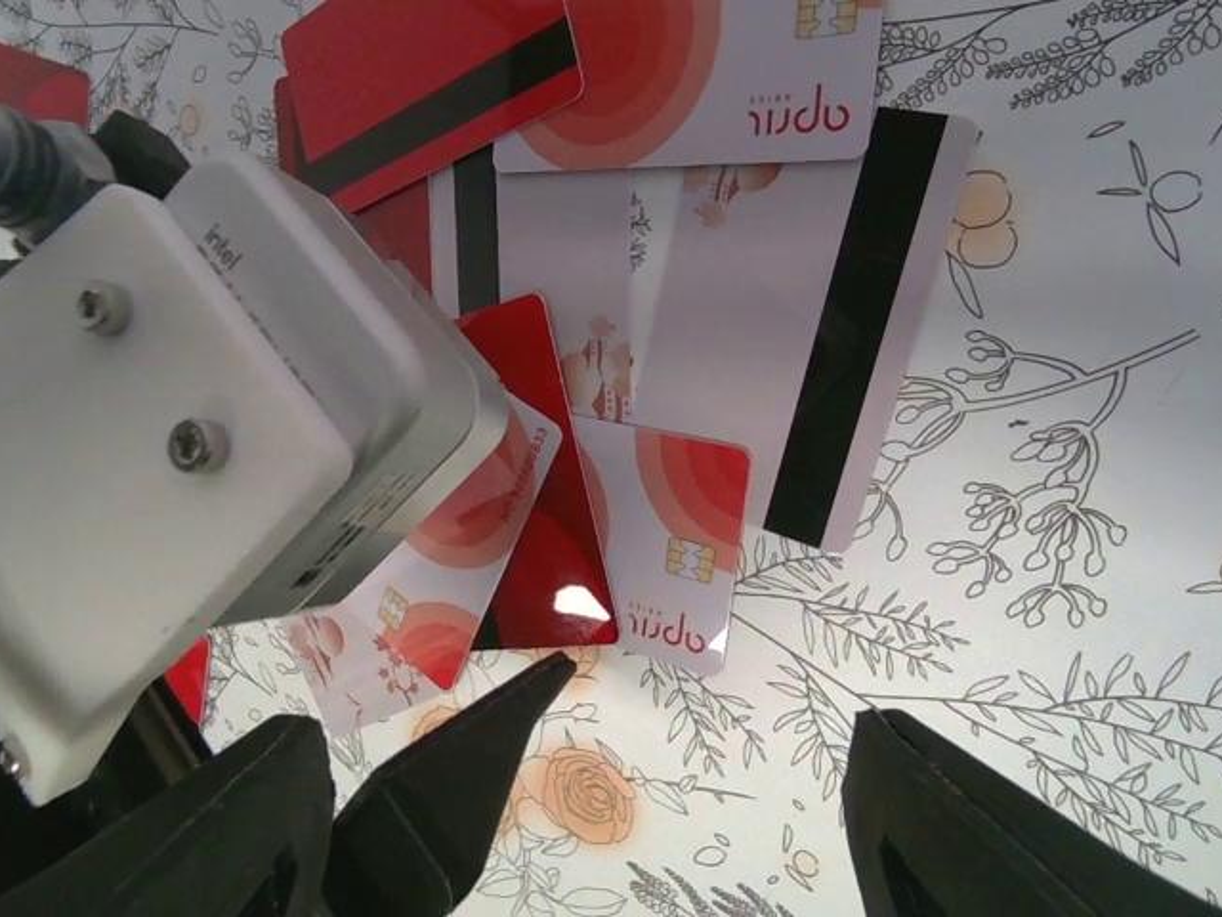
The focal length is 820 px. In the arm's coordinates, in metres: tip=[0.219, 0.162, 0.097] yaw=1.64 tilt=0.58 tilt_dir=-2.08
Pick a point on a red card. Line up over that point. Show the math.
Red card: at (422, 75)
Spot straight below the gripper: (810, 573)
Gap right in the image ~ -0.095 m
Gap up in the image ~ 0.115 m
Image right, in the arm's axes = (cos(yaw), sin(yaw)) = (cos(1.64), sin(1.64)) = (-0.069, 0.998)
Image up, in the arm's axes = (-sin(yaw), cos(yaw)) = (-0.998, -0.069)
Move = gap right * image right + gap up * image up = -0.095 * (-0.069, 0.998) + 0.115 * (-0.998, -0.069) = (-0.108, -0.103) m
New position = tip + move = (0.219, 0.162) + (-0.108, -0.103) = (0.111, 0.059) m
Distance to move = sqrt((-0.108)**2 + (-0.103)**2) = 0.149 m
Lined up already (within 0.02 m)? 0.149 >= 0.02, so no
